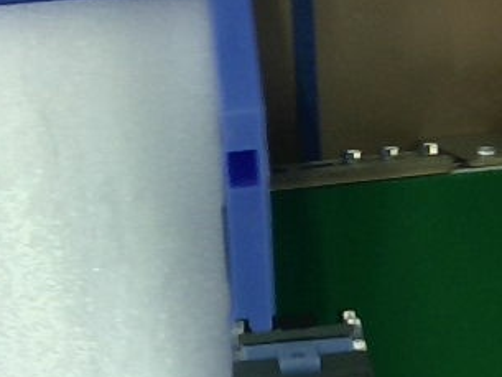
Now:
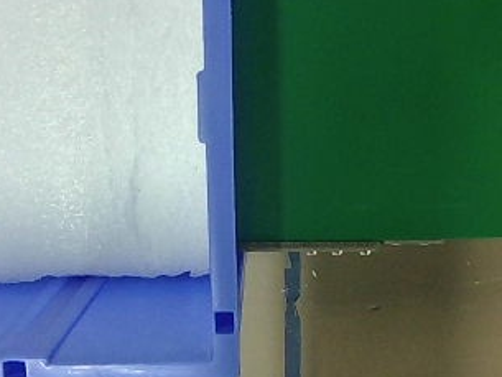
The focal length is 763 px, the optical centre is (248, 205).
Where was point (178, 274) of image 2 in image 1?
out of view
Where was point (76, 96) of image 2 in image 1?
[55, 365]
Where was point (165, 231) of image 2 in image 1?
out of view
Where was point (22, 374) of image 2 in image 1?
out of view
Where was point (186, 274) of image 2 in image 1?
out of view
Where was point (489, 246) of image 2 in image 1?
out of view
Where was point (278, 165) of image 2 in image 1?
out of view
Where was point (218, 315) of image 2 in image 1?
out of view
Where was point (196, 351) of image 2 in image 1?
out of view
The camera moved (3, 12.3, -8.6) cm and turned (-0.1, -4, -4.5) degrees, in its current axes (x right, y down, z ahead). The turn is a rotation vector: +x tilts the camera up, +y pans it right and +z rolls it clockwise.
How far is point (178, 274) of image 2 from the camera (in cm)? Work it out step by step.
In image 1: out of view, so can't triangulate
Depth: about 44.3 cm
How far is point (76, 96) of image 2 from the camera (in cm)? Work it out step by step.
In image 1: (55, 365)
Lens distortion: small
Without the rotation = (55, 365) rotated by (0.1, 4, 4.5) degrees = (99, 348)
Shift in y = 348 - 96 = 252 px
Pixels from centre = 348 - 205 = 143 px
Depth = (focal length * move down - pixels from centre * move ahead) / shift = (763 * 12.3 - 143 * (-8.6)) / 252 = (9384.9 - (-1229.8)) / 252 = 10614.7 / 252 = 42.1 cm
